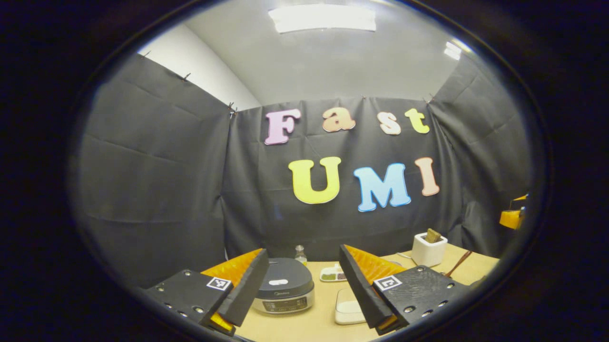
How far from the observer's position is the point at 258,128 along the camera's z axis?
1.20m

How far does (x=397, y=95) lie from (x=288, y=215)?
3.17 m

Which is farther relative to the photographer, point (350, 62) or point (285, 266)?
point (350, 62)

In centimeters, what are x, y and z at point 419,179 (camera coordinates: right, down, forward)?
(80.6, 5.9, 84.1)

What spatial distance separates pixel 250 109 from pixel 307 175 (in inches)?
38.05

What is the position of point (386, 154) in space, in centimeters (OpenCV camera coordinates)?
(57.1, -14.2, 95.3)

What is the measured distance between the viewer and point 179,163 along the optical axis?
72.0 cm

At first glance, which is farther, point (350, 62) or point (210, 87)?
point (350, 62)

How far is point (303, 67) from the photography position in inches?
79.21

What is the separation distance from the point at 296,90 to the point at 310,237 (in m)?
2.97

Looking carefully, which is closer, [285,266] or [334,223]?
[285,266]

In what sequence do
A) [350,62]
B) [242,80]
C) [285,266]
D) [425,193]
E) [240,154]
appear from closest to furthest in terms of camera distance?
[285,266], [425,193], [240,154], [350,62], [242,80]

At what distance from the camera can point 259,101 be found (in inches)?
120.55

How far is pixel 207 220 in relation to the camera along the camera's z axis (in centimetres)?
84.3

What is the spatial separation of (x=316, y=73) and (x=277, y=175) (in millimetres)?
2347

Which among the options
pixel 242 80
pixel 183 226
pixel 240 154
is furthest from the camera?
pixel 242 80

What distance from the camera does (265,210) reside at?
97.2 cm

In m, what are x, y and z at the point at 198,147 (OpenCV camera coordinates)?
(-0.773, -0.209, 0.891)

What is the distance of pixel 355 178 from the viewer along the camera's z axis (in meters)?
0.95

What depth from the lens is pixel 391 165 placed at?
3.003ft

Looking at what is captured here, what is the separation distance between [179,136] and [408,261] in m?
1.62

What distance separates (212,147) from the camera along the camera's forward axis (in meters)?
1.04

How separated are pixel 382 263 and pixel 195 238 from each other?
1045 millimetres
